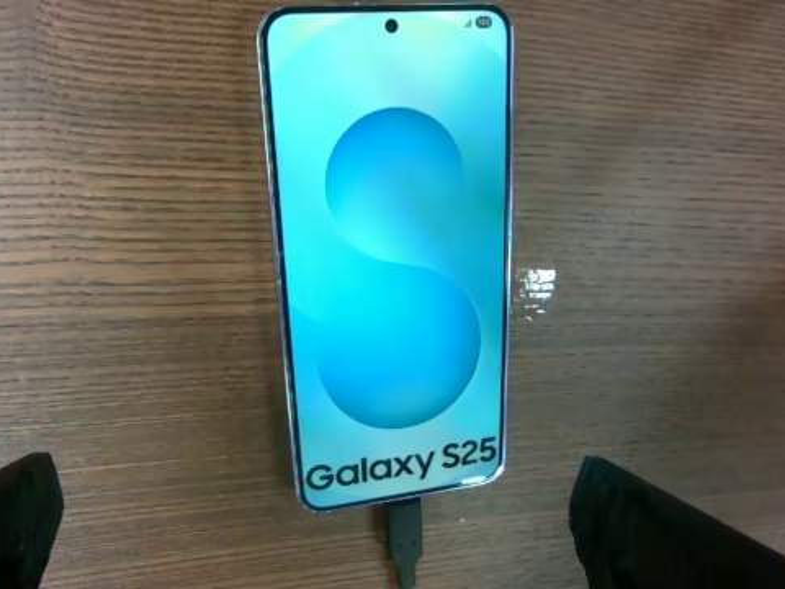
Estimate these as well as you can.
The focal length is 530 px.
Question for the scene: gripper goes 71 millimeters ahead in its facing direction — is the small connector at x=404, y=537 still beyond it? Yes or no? No
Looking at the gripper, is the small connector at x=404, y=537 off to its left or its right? My answer: right.
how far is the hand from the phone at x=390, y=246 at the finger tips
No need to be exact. Approximately 3 inches.
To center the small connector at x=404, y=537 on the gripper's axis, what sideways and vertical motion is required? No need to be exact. Shift 1 inch to the right and 3 inches down.
